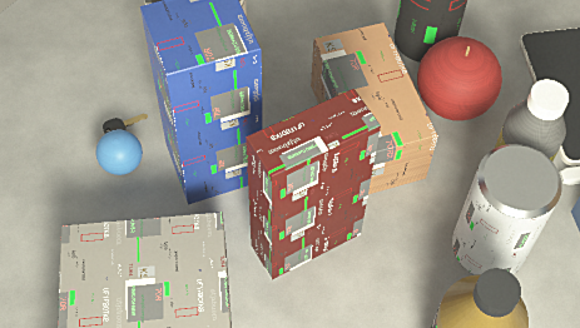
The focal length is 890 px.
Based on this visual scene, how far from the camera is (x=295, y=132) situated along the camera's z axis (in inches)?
24.78

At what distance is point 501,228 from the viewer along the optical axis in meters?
0.680

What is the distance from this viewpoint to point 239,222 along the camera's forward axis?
78.8 cm

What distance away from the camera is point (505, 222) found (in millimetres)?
671

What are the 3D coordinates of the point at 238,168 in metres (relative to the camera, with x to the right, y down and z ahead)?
(-0.044, 0.004, 0.774)

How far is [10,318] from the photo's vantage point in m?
0.740

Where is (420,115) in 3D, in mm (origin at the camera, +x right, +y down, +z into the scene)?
(112, -41, 761)

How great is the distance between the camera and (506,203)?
0.662 meters

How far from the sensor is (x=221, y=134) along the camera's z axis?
28.37 inches

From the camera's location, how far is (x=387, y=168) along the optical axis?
2.533 ft

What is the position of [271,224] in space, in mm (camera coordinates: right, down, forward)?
(-14, 46, 673)

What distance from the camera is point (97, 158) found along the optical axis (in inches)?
31.20
